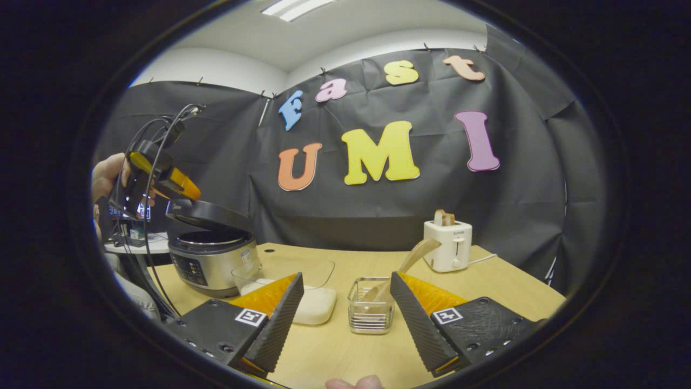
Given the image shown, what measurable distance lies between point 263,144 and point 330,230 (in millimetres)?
918

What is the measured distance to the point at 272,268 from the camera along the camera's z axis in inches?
21.81

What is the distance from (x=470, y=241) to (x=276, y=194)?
3.365 feet

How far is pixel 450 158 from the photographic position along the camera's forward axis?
1.883 ft

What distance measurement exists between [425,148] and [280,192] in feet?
2.73

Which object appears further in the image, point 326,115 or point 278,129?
point 278,129

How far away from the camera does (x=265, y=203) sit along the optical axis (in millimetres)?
1085

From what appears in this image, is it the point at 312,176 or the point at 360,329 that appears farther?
the point at 312,176

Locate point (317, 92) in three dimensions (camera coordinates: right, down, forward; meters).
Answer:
(-0.185, -0.955, 1.001)

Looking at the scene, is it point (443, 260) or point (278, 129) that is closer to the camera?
point (443, 260)

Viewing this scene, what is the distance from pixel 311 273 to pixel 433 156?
2.167ft

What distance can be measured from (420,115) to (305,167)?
0.68 m

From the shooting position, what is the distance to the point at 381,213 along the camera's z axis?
0.73m

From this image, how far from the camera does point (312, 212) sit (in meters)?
0.90

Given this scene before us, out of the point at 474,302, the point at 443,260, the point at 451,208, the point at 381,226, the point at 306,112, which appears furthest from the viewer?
the point at 306,112

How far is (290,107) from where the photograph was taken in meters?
1.11

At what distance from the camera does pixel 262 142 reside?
1174mm

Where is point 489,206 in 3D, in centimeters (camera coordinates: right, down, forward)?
(58.4, -1.6, 53.0)

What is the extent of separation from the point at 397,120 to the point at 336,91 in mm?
540

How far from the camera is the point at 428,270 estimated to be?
48.1cm

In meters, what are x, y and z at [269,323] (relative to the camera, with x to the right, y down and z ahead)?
(-0.038, 0.066, 0.067)

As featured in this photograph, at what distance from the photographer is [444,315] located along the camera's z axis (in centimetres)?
6.3

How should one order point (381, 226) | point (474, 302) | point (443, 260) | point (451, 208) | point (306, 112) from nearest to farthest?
point (474, 302) < point (443, 260) < point (451, 208) < point (381, 226) < point (306, 112)
